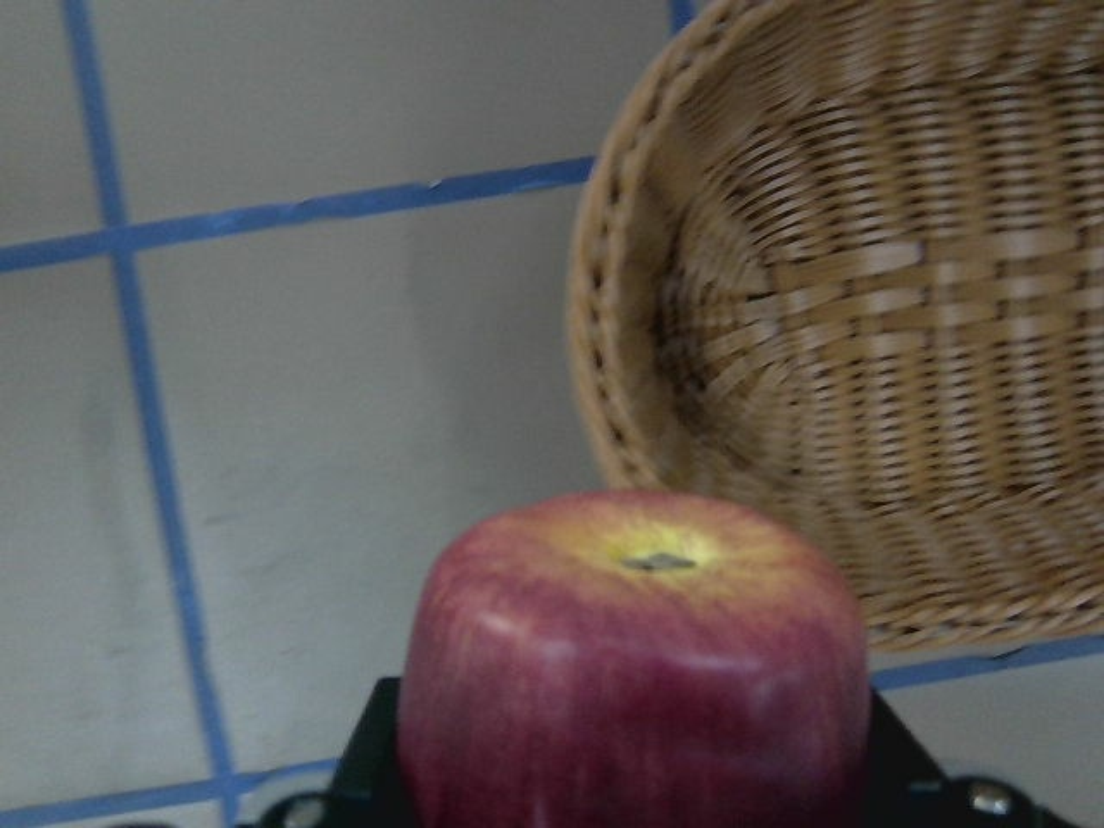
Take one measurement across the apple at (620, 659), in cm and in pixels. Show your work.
Physical size ~ 8.3 cm
Edges: (407, 659), (865, 659)
Size in the image = 865 - 407 = 458 px
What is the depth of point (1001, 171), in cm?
32.4
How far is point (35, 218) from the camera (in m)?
0.318
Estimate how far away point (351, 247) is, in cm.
32.4
